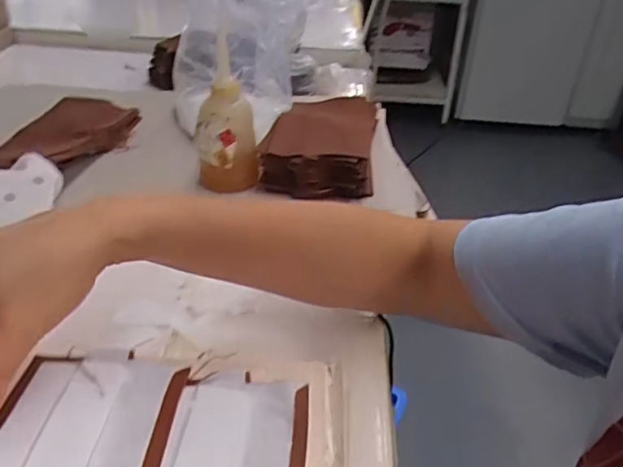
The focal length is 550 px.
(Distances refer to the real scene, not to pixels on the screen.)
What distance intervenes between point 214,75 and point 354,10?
62.9cm

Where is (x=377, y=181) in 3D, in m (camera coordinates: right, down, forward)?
(0.079, -0.062, 0.659)

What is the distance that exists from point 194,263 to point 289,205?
2.86 inches

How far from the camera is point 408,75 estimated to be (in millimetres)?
2506

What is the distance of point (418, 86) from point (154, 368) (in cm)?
235.8

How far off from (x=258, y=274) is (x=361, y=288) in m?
0.075

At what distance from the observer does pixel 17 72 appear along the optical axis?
1.005 m

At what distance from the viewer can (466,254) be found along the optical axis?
0.354m

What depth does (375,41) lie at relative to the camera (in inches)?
89.35

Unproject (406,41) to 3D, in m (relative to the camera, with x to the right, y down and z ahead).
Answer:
(0.430, -0.874, 2.521)

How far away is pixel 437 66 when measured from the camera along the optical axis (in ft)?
8.486

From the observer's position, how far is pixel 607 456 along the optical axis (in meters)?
0.271

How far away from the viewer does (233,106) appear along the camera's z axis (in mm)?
564

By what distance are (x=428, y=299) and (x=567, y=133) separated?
7.497 feet

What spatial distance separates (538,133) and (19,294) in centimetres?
247.4

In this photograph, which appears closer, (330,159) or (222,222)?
(222,222)

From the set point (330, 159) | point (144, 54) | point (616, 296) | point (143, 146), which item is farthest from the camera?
point (144, 54)

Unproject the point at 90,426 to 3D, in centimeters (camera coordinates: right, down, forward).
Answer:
(-12.7, 11.2, 32.0)

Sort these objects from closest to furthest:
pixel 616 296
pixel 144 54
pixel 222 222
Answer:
1. pixel 616 296
2. pixel 222 222
3. pixel 144 54

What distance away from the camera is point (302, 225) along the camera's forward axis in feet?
1.214

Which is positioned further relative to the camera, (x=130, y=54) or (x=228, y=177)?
(x=130, y=54)

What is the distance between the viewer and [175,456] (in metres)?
0.314

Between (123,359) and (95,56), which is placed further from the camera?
(95,56)
